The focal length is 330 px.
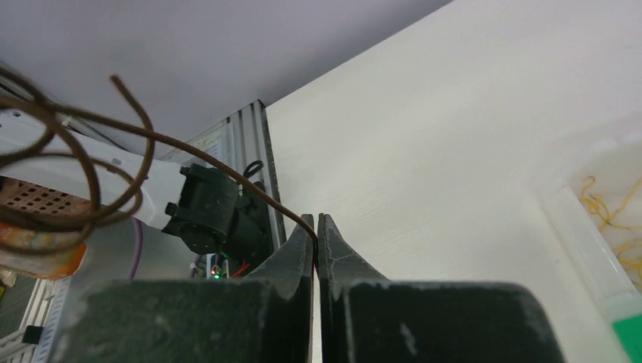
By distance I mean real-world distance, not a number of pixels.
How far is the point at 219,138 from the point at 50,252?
35.7cm

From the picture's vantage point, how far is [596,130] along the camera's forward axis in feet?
1.10

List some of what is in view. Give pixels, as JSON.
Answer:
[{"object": "brown cable", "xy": [228, 171]}]

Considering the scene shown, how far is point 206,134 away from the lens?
0.68 meters

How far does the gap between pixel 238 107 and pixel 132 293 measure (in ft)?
2.19

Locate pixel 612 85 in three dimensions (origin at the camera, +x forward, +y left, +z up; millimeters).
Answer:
(352, -318, 106)

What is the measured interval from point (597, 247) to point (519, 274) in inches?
2.69

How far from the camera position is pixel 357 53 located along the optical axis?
2.046ft

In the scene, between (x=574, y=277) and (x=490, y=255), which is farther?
(x=490, y=255)

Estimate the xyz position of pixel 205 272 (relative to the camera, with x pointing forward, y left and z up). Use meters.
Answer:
(0.481, 0.168, -0.133)

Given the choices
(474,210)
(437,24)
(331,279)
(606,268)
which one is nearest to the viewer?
(331,279)

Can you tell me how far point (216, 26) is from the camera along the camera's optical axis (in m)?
0.54

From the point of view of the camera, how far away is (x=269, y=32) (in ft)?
1.85

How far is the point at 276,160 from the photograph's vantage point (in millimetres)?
538

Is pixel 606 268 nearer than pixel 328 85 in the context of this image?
Yes

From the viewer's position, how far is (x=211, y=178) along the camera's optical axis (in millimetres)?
366

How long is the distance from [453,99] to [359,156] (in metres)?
0.15

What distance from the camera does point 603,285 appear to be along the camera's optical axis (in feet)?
0.81
